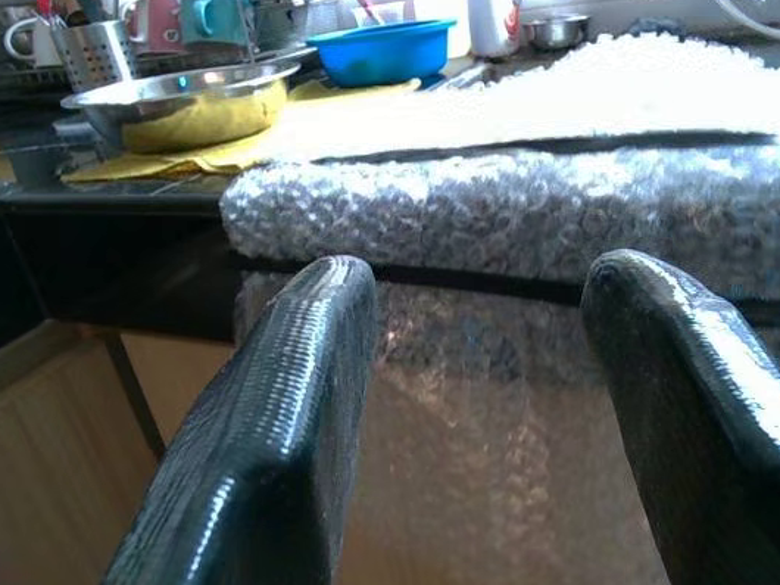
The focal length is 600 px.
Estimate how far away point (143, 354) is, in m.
0.47
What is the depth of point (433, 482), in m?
0.30
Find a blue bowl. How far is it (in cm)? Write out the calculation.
Pixel: (351, 59)
Endpoints: (322, 62), (446, 47)
Apparent size = sqrt((446 - 322)^2 + (62 - 47)^2) = 125 px
Real size: about 13.2 cm
Distance from the camera = focal length * real size / apparent size = 600 * 13.2 / 125 = 63.4 cm
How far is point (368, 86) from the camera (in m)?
0.62
